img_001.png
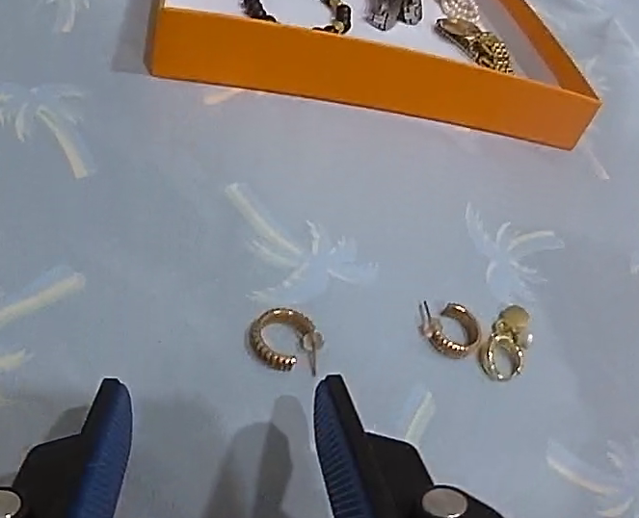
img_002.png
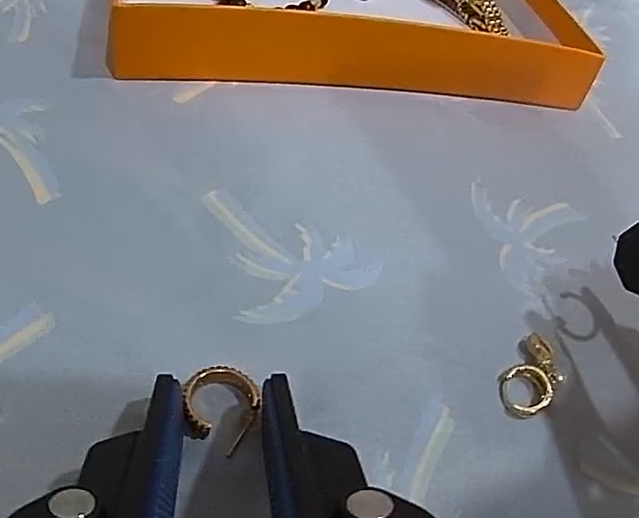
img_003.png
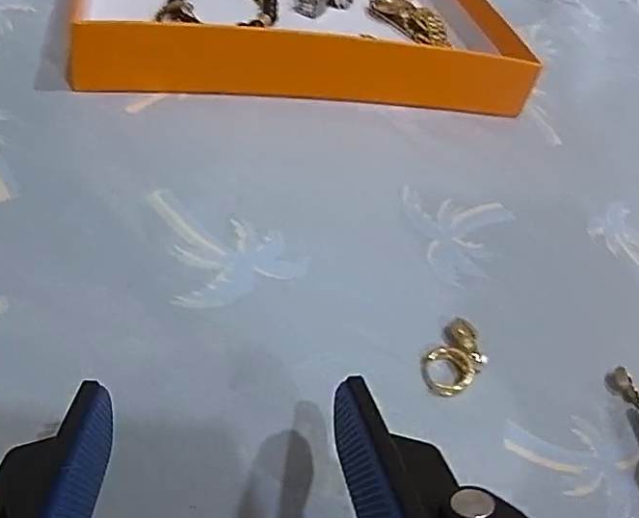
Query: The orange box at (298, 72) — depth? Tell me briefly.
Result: 22.7 cm, roughly.
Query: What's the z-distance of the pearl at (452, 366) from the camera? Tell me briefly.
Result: Looks like 16.6 cm.
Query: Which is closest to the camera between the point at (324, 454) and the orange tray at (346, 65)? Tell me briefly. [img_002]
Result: It looks like the point at (324, 454) is nearer.
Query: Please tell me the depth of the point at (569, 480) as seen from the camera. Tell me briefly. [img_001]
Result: 15.5 cm or so.
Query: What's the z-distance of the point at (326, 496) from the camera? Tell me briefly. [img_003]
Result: Roughly 13.2 cm.
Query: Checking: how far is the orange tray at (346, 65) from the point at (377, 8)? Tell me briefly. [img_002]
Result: Roughly 8.2 cm.
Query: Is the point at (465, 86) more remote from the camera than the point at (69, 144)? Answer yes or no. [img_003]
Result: yes
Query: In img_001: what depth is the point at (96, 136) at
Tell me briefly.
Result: I'd say 18.7 cm.
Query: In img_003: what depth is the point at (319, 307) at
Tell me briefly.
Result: Approximately 16.9 cm.
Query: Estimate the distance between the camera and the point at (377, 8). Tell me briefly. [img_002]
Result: Roughly 27.3 cm.
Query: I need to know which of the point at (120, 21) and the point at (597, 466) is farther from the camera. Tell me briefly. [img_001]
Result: The point at (120, 21) is the farther one.
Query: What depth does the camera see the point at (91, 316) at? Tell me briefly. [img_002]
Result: 13.6 cm or so.
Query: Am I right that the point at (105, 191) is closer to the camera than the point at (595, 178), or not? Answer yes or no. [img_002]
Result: yes
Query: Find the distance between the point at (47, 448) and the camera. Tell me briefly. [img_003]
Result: Depth: 8.8 cm.
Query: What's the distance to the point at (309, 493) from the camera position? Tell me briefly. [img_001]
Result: Somewhere near 13.2 cm.
